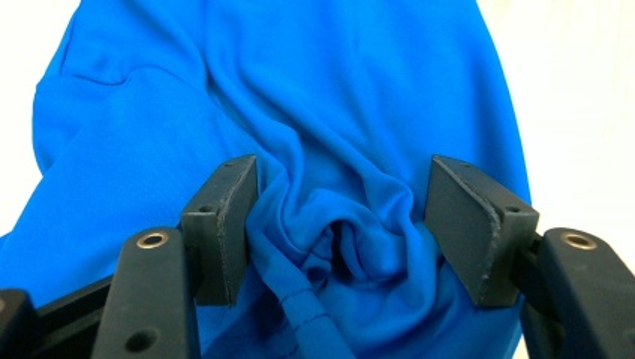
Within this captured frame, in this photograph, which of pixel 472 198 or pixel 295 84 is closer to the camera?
pixel 472 198

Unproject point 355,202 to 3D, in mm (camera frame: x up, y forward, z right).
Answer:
(-7, 93, 11)

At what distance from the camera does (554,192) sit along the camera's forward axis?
11.4cm

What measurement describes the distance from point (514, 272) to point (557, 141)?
0.273 ft

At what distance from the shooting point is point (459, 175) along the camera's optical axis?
0.265 feet

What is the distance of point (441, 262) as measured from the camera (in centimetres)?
8.9

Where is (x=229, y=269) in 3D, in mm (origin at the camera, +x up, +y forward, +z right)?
(-20, 73, -20)

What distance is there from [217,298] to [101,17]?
0.377 feet

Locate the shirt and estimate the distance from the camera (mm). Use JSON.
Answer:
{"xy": [300, 112], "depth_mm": 103}

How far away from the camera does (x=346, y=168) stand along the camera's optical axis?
100 millimetres

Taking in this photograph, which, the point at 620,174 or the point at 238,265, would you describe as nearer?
the point at 238,265

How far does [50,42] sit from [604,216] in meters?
0.235

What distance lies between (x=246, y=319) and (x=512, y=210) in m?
0.069

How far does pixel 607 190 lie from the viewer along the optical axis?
0.115m

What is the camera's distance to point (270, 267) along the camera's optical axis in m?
0.082

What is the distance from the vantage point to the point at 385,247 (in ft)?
0.289

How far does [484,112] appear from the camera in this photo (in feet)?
0.328
